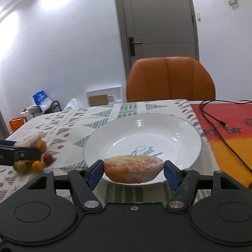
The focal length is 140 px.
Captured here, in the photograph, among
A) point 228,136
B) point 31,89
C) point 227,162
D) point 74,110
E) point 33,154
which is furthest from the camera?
point 31,89

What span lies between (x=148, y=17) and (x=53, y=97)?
1639 millimetres

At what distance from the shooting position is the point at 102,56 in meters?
1.57

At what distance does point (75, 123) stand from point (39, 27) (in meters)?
2.00

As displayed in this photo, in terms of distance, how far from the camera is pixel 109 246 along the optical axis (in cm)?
3.4

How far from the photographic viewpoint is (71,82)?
69.12 inches

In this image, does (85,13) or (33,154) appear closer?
(33,154)

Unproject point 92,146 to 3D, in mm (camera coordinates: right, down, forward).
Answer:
(-62, 39, 263)

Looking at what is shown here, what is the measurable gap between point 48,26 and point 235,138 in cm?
221.9

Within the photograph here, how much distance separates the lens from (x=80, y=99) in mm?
1852

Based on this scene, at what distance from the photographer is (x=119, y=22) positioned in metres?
1.35

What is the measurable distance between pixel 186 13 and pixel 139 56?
80.3cm

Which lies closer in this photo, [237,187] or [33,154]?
[237,187]

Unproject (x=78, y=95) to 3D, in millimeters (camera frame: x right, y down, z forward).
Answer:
(-639, -403, 1833)

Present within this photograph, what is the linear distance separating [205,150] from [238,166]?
0.237 ft

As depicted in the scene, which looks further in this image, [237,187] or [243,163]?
[243,163]

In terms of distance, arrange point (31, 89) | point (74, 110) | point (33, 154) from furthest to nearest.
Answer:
point (31, 89) > point (74, 110) > point (33, 154)

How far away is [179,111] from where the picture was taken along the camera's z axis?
0.40 m

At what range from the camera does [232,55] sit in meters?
0.75

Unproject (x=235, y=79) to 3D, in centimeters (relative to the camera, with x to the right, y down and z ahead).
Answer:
(77.9, -34.3, 77.9)

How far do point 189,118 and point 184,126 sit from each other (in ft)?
0.25

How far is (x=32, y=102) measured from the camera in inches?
77.28

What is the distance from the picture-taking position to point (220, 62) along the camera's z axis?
3.141 feet
